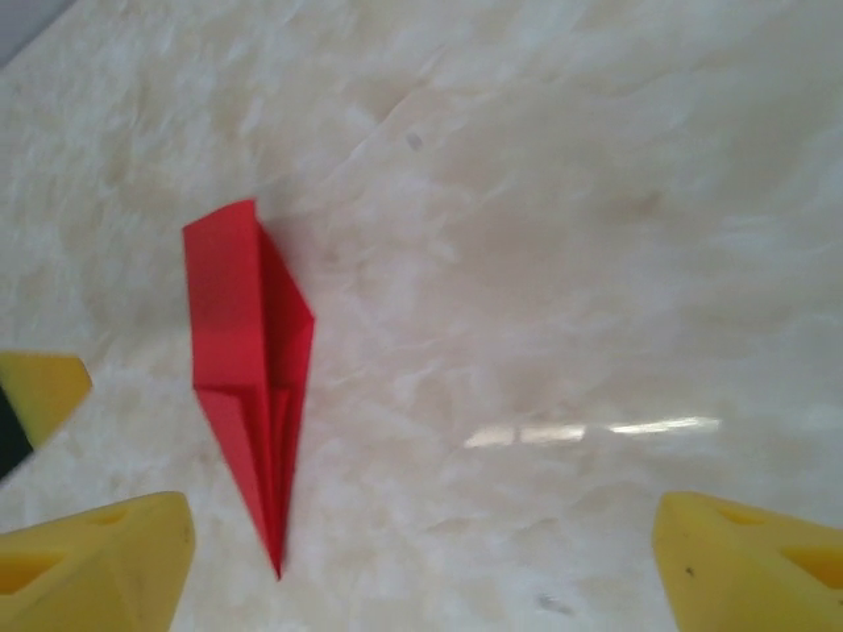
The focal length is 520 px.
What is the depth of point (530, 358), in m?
0.210
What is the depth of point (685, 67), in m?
0.195
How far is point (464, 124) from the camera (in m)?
0.242
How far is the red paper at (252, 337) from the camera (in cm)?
26.5
